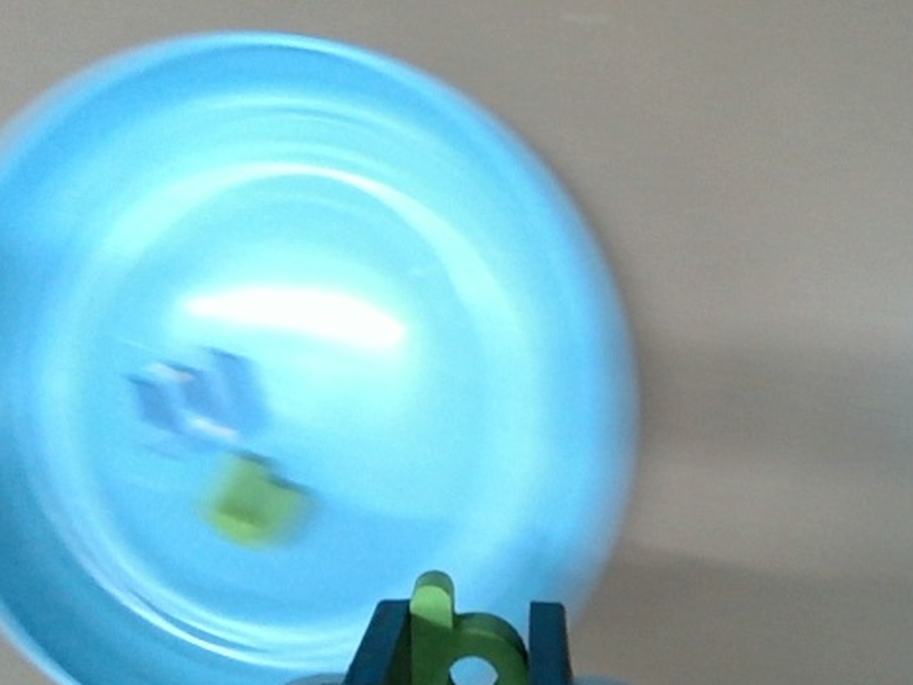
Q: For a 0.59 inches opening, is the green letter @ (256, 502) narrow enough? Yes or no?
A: No.
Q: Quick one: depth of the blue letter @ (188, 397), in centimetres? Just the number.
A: 22.5
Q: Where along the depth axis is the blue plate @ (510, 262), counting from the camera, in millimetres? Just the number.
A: 205
